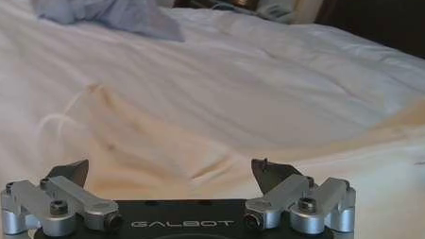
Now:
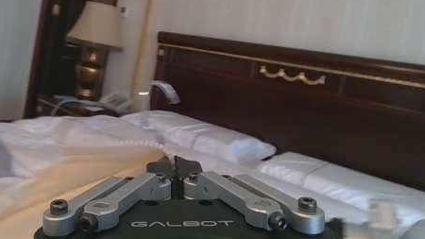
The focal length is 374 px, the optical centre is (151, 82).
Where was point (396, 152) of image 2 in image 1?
out of view
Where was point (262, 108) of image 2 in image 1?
out of view
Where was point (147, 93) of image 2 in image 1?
[317, 7]
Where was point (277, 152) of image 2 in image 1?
out of view
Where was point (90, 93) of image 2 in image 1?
[246, 1]
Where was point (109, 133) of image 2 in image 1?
[279, 31]
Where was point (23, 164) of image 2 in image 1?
[190, 37]
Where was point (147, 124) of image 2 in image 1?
[316, 37]
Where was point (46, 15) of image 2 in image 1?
out of view
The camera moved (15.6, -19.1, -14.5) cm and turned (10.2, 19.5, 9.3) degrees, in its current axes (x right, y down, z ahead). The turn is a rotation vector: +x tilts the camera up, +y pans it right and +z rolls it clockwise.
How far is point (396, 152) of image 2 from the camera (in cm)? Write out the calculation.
In image 1: out of view, so can't triangulate
Estimated depth ≈ 164.8 cm
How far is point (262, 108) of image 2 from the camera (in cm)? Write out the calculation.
In image 1: out of view, so can't triangulate
Estimated depth ≈ 208.6 cm
